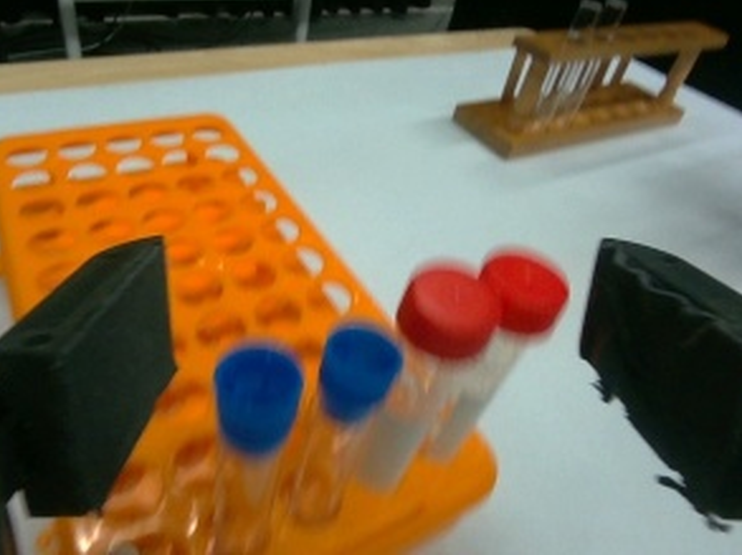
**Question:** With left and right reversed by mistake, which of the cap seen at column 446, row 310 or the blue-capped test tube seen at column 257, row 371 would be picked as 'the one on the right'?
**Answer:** the blue-capped test tube

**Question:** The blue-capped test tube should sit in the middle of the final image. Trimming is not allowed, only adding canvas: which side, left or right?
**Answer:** left

